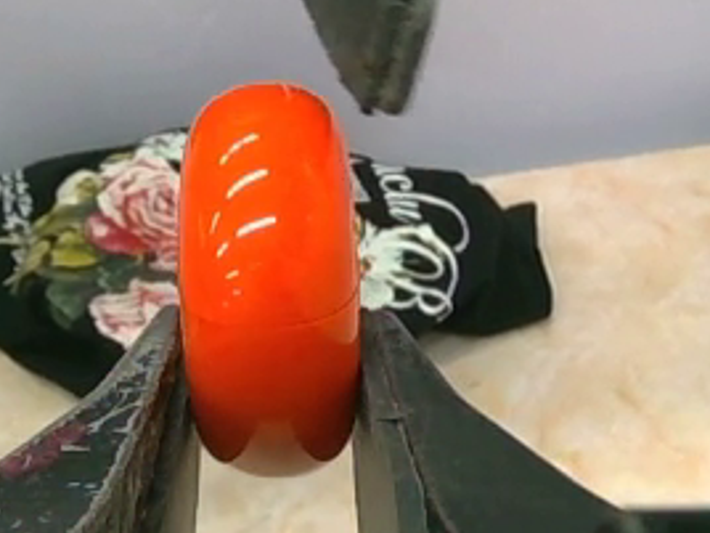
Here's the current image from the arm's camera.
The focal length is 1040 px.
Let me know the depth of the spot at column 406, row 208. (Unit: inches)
24.2 inches.
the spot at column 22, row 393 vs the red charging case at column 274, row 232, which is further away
The spot at column 22, row 393.
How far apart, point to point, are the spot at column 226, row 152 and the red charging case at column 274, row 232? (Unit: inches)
0.5 inches.
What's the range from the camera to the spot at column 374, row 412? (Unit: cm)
10.8 centimetres.
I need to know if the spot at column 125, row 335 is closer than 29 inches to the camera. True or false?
True.
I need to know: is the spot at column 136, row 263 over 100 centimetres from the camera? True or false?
False.
